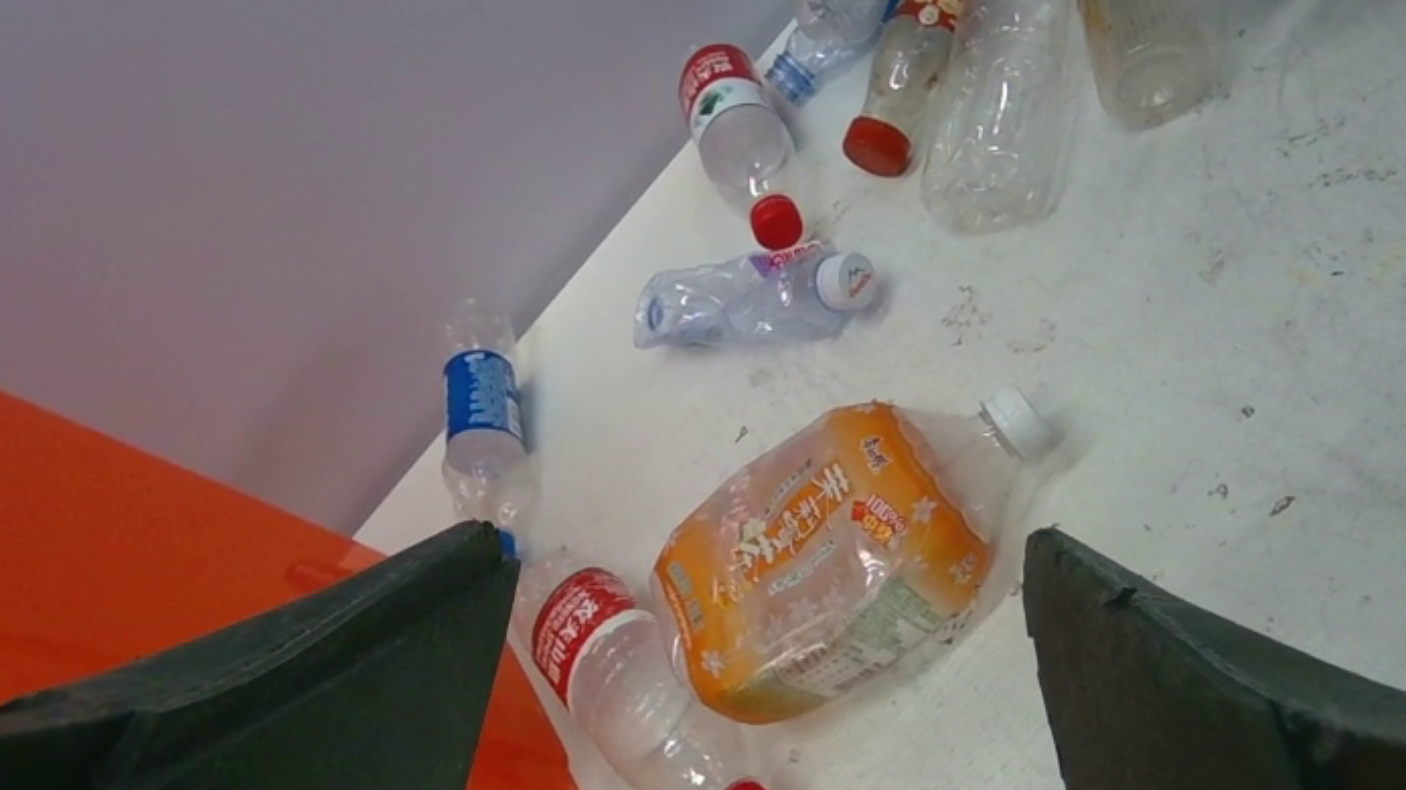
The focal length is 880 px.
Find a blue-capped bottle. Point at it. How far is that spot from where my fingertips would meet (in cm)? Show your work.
Where the fingertips would meet: at (761, 542), depth ≈ 14.9 cm
Blue-capped bottle: at (489, 466), depth ≈ 62.8 cm
Ahead = object depth - fingertip depth = 62.8 - 14.9 = 47.9 cm
Right of the fingertips ≈ -21.1 cm
Down from the fingertips ≈ 0.1 cm
Distance = √(ahead² + right² + down²) = √(47.9² + (-21.1)² + 0.1²) = 52.3 cm
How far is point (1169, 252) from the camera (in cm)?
42.1
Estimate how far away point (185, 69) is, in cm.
54.4
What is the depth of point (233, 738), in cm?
7.7
